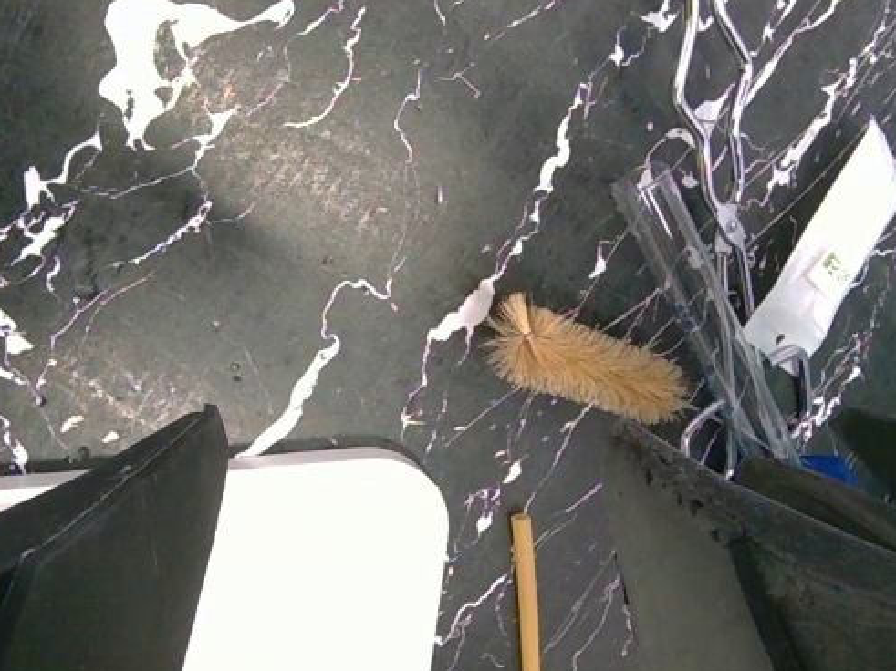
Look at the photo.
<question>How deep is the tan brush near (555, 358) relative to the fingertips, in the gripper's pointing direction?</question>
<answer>76 mm.</answer>
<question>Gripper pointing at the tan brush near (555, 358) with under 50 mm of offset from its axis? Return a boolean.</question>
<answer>False</answer>
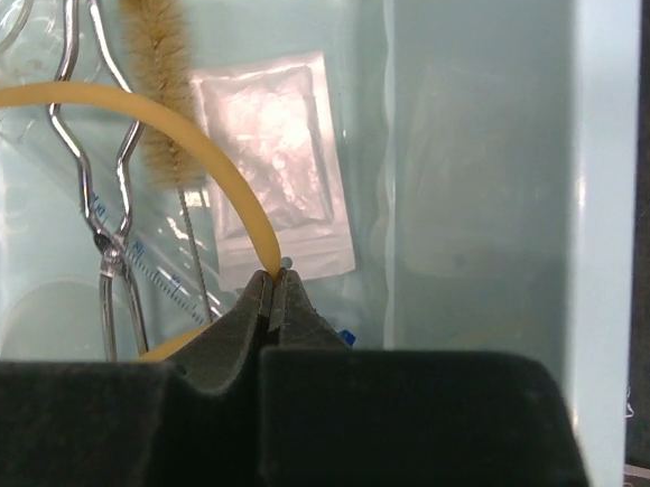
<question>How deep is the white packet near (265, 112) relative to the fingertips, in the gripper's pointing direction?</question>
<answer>90 mm.</answer>
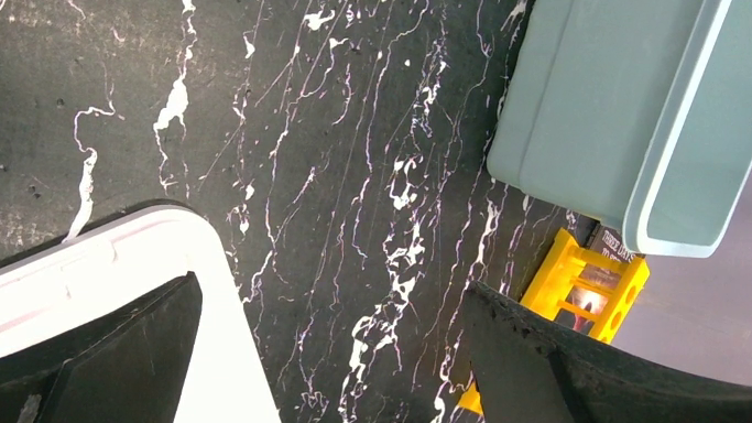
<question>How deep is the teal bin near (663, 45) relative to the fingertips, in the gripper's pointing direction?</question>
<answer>200 mm.</answer>
